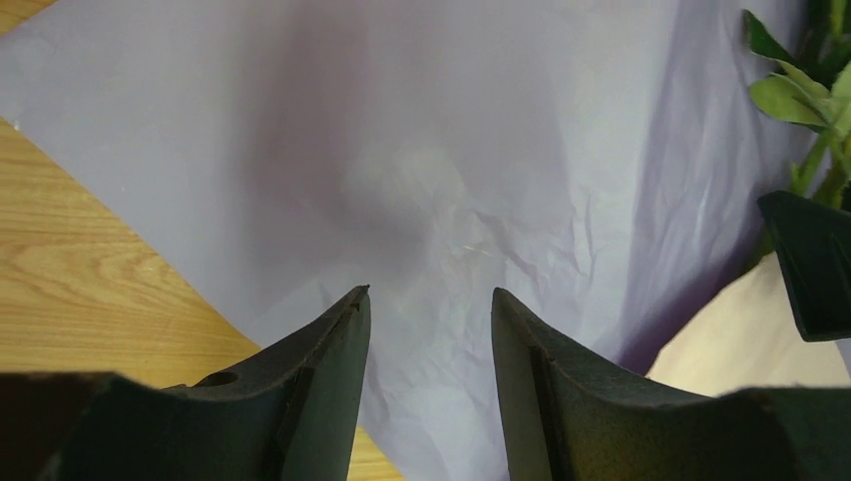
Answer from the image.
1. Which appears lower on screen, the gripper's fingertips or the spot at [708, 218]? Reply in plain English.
In the image, the gripper's fingertips appear lower than the spot at [708, 218].
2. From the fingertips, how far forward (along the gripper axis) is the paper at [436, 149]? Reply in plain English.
The along-axis distance from the fingertips to the paper at [436, 149] works out to 63 millimetres.
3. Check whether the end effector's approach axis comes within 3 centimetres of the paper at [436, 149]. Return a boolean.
True
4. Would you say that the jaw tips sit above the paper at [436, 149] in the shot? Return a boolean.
False.
